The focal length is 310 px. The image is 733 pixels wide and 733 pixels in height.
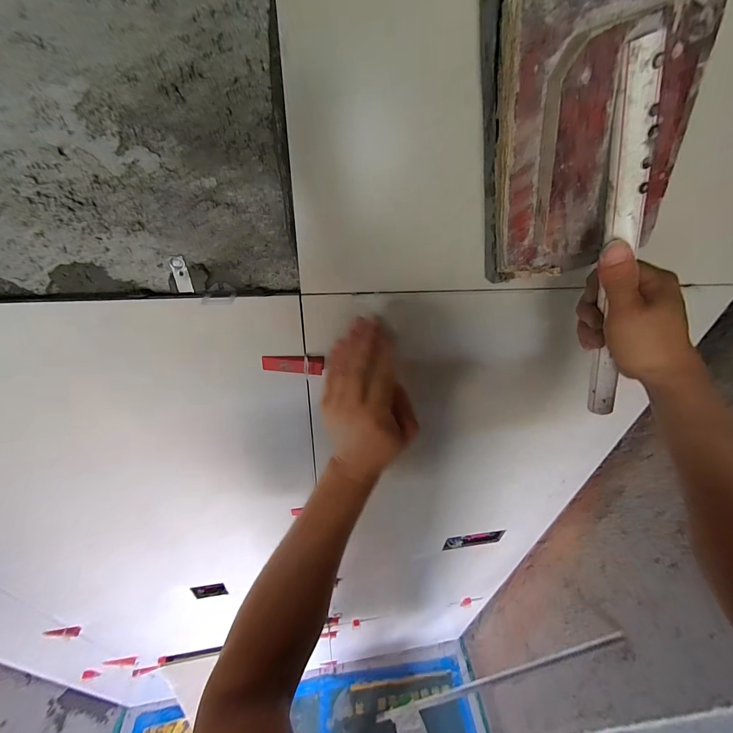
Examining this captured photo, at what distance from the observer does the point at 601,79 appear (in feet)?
0.722

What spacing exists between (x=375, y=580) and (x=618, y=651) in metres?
0.641

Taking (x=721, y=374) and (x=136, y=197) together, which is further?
(x=721, y=374)

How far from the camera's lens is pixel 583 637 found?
77.4 cm

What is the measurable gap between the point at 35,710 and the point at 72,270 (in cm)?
132.4

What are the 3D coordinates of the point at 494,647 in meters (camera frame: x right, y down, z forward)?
(0.481, 1.055, 1.183)

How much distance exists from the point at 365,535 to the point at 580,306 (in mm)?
954

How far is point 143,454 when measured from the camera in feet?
3.323

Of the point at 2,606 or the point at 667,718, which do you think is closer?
the point at 667,718

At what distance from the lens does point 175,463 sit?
1081 mm

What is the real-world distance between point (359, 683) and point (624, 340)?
1751 mm

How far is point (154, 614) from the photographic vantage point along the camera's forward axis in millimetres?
1044

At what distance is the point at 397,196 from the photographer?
1.559 ft

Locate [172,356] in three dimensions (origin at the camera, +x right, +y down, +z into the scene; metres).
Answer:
(-0.615, -0.032, 1.001)

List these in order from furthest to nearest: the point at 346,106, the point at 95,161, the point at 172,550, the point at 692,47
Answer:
the point at 172,550 → the point at 346,106 → the point at 95,161 → the point at 692,47

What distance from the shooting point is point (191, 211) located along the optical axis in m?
0.297

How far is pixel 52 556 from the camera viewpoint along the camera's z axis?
85.8cm

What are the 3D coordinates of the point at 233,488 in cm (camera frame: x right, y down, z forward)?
(-51.6, 47.3, 122.3)

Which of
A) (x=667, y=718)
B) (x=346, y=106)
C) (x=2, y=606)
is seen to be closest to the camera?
(x=346, y=106)

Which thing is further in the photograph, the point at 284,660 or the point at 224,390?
the point at 224,390

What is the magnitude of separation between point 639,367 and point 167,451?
48.73 inches

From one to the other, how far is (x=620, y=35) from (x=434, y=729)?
196.6cm

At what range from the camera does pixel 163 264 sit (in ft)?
1.052
